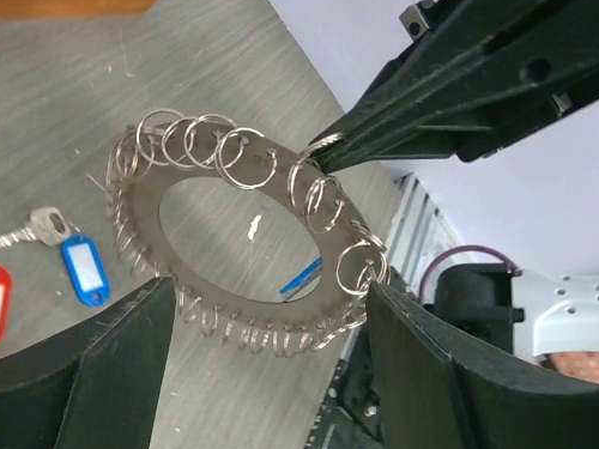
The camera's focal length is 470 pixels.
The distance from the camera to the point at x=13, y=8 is 31 cm.
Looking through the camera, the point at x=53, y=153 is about 31 cm away.
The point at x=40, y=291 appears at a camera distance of 27 cm.
